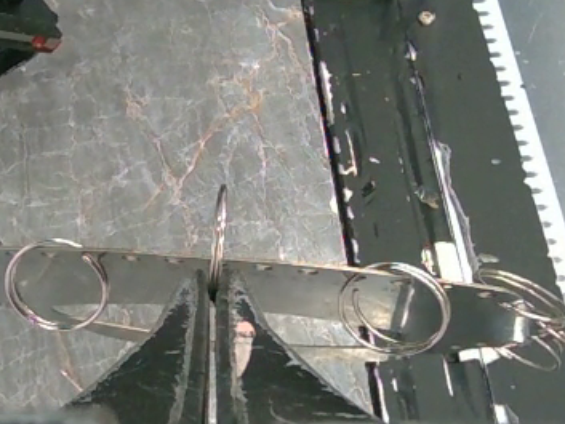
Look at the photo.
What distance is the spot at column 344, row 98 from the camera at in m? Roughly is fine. That's 0.45 m.
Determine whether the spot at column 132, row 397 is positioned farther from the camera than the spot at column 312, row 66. no
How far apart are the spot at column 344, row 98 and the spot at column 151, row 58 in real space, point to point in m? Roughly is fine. About 0.13 m apart.
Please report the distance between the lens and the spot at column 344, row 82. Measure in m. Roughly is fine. Its depth is about 0.46 m.
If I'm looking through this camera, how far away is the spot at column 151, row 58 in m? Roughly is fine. Looks like 0.46 m.
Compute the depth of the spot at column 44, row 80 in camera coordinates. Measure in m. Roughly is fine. Roughly 0.45 m from the viewpoint.
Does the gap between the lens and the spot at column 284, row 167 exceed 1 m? no
